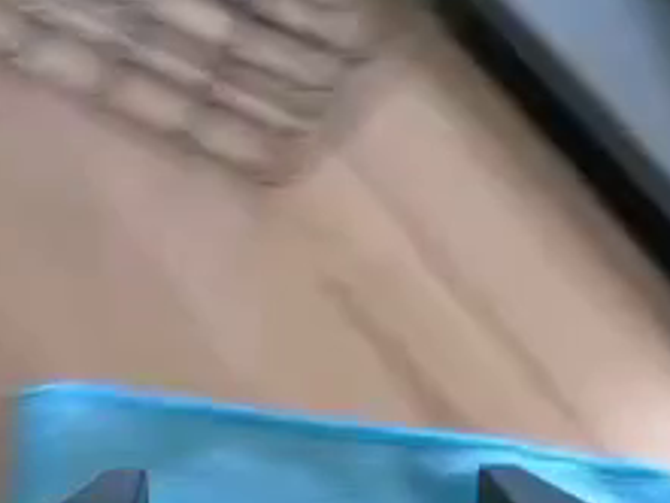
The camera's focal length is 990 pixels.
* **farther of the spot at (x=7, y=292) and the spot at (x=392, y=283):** spot at (x=392, y=283)
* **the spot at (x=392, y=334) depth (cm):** 30.1
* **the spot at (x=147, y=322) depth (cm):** 26.1
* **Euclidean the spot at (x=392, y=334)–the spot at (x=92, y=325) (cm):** 9.4
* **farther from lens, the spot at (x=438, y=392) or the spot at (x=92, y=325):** spot at (x=438, y=392)
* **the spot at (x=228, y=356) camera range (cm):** 26.7
